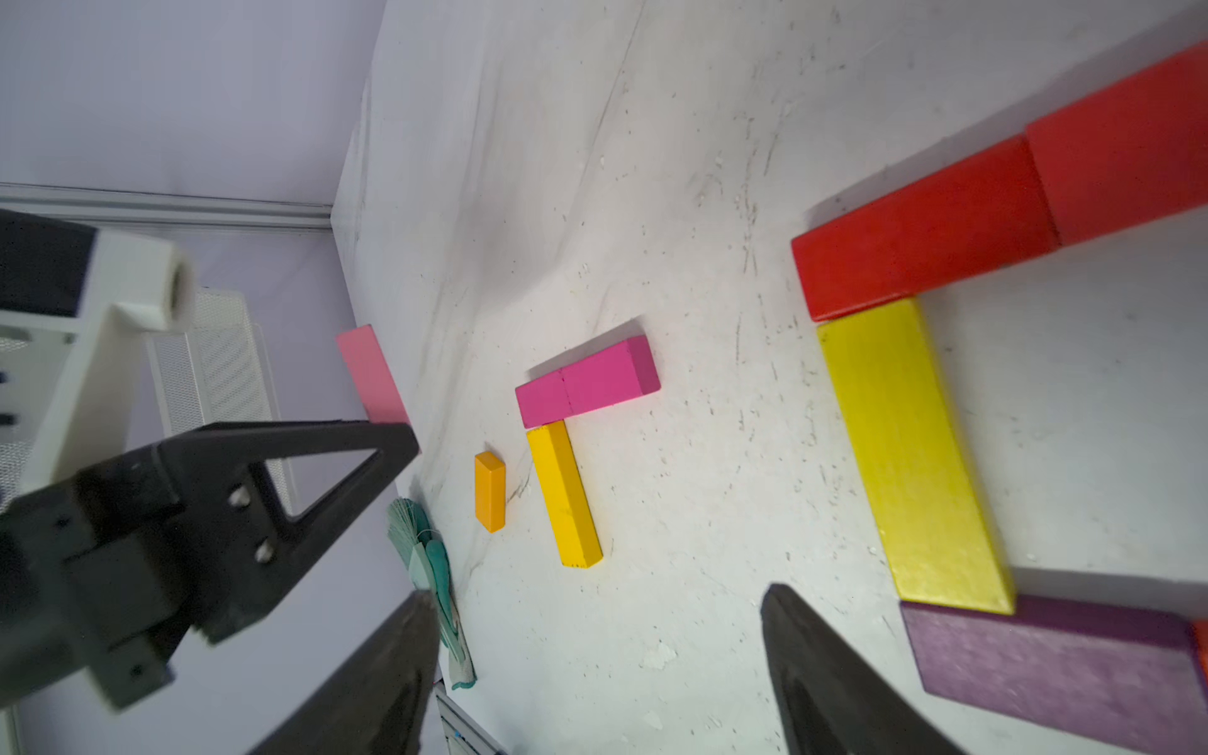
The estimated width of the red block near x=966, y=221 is 2.9 centimeters.
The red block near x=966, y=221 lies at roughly 11.6 centimeters from the camera.
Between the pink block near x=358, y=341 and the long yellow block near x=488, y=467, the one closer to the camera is the pink block.
